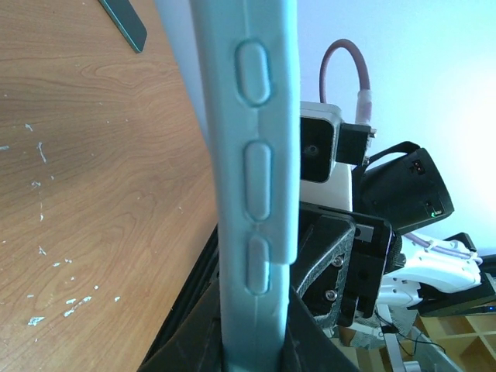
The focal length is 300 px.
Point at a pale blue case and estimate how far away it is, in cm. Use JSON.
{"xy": [246, 43], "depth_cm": 3.8}
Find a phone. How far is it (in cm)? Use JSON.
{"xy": [121, 12], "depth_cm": 45.6}
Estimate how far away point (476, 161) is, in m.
0.656
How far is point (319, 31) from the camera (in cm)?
61.7
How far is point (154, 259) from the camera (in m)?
0.403
